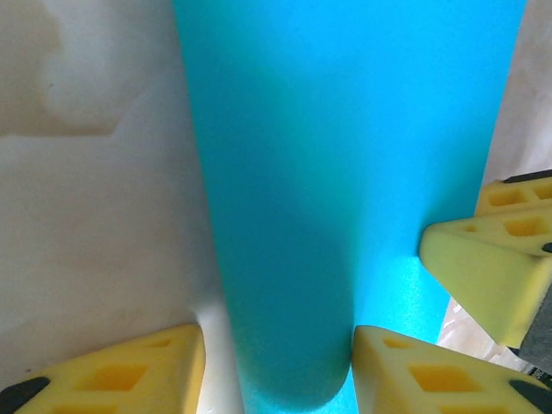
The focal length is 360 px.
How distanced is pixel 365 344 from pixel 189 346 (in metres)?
0.039

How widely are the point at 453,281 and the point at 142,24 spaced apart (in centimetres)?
10.8

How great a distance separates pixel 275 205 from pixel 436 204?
2.42 inches

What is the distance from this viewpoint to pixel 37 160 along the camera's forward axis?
0.200 feet

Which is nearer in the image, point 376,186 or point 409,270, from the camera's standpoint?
point 376,186

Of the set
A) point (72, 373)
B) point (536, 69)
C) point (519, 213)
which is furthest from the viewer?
point (536, 69)

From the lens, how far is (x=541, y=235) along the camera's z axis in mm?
98

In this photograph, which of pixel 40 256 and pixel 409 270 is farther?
pixel 409 270

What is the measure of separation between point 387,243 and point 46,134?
9.3cm

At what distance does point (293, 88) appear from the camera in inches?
3.02

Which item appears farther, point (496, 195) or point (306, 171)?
point (496, 195)

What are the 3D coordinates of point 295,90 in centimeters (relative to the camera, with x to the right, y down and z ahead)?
(0.4, -2.5, 7.7)

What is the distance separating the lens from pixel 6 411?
0.178 feet

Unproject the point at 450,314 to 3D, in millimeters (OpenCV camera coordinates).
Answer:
(89, 55, 184)

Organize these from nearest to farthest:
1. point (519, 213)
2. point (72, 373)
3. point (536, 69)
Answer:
point (72, 373), point (519, 213), point (536, 69)

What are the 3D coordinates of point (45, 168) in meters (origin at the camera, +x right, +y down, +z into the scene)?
(-0.040, -0.007, 0.062)

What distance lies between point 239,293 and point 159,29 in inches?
2.44

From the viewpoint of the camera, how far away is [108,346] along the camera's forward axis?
0.079m

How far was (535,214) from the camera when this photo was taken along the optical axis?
4.18 inches

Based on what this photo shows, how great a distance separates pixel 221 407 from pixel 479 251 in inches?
3.45

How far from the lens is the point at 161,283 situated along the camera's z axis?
0.082 meters

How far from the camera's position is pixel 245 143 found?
0.251 ft

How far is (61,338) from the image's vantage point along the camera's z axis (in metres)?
0.073
